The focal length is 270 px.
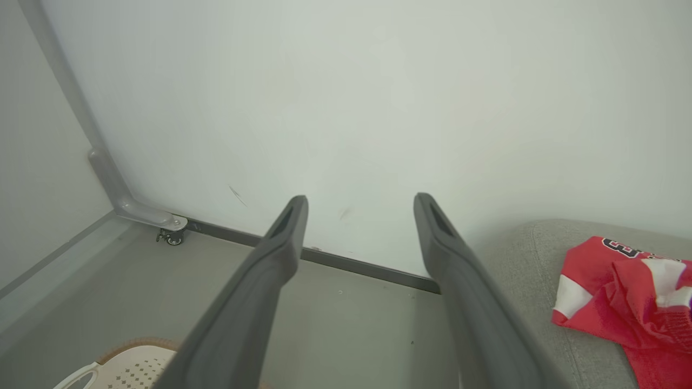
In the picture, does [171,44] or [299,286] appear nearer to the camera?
[171,44]

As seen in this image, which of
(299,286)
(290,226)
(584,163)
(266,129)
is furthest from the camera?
(299,286)

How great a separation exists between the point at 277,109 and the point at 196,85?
157 mm

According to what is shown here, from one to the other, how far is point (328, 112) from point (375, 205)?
20.0 centimetres

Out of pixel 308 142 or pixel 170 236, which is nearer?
pixel 308 142

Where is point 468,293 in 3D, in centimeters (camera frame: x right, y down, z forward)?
(3.1, 2.6, 6.8)

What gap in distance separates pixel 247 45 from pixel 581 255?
1.692ft

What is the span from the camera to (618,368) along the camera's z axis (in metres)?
0.212

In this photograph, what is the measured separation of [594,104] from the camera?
1.077 ft

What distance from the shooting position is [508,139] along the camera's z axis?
0.386 meters

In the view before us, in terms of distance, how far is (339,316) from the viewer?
596mm

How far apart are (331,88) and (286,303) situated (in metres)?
0.469

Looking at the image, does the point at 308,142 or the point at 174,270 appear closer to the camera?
the point at 308,142

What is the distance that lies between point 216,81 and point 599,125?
57.7cm

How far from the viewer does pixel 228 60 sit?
429 millimetres

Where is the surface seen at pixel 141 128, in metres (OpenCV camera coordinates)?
(-0.445, -0.139, 0.572)

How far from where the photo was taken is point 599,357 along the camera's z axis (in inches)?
8.85

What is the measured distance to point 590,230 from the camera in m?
0.353

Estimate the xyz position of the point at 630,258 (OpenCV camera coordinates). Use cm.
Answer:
(27.9, 6.5, 25.2)

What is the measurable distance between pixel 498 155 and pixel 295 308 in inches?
19.97

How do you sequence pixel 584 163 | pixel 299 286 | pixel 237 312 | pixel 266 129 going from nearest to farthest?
pixel 237 312
pixel 584 163
pixel 266 129
pixel 299 286

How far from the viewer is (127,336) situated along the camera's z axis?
524 mm

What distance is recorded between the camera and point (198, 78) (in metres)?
0.465
